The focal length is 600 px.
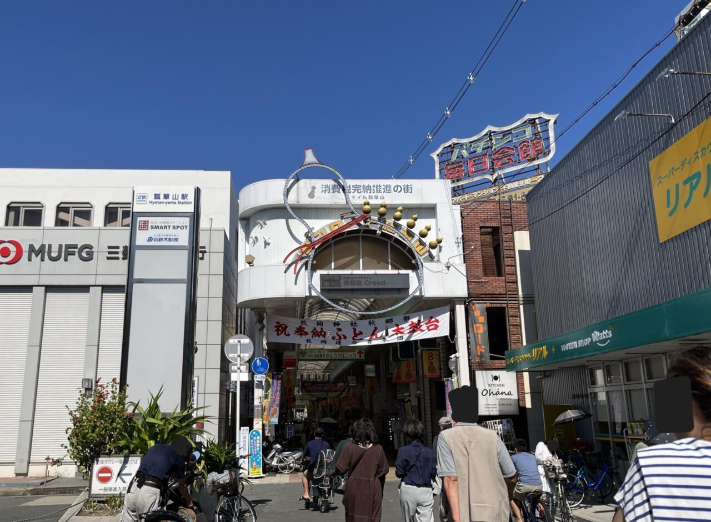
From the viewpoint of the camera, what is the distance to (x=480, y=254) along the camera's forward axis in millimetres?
23484

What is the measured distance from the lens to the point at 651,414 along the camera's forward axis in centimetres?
1371

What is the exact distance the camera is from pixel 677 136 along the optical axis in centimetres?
1274

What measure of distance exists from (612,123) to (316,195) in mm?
10418

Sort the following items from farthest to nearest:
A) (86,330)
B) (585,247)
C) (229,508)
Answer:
1. (86,330)
2. (585,247)
3. (229,508)

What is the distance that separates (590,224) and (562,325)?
3.56 metres

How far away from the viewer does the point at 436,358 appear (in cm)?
2378

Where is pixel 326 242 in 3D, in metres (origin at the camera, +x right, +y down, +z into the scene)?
(-1.05, -0.67, 21.48)

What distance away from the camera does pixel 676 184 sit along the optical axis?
12586 millimetres

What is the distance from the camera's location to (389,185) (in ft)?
73.0

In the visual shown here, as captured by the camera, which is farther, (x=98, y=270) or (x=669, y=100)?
(x=98, y=270)

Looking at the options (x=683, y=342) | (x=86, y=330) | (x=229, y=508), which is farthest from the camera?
(x=86, y=330)

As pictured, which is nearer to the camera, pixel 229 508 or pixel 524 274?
pixel 229 508

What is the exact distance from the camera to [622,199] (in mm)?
14750

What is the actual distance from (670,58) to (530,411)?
13.1 meters

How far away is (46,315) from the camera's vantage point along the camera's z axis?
2088 cm

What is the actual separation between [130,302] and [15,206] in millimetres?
18340

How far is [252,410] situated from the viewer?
27.2 meters

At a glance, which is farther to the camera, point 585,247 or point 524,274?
point 524,274

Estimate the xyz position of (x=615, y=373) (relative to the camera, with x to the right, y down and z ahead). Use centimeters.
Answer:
(687, 297, 1573)

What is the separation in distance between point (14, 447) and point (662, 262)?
795 inches

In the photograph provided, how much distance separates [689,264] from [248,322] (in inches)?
841

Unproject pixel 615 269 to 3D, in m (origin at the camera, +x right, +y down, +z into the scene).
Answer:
(6.61, 0.20, 15.14)
